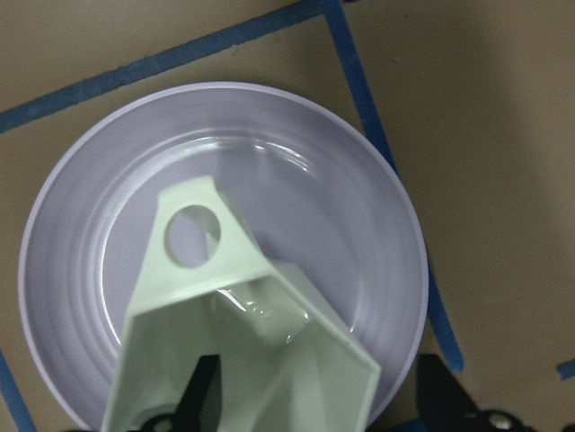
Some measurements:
How should the TCP move vertically in its camera image, up or down, to point straight at the plate at [324, 204]? Up.
My fingers vs the plate at [324, 204]: how far apart, left to right? No need to be exact. Don't use digits. Six millimetres right.
After a 100 millimetres push forward along its pointing axis, is the end effector still shy of the plate at [324, 204]? Yes or no? No.
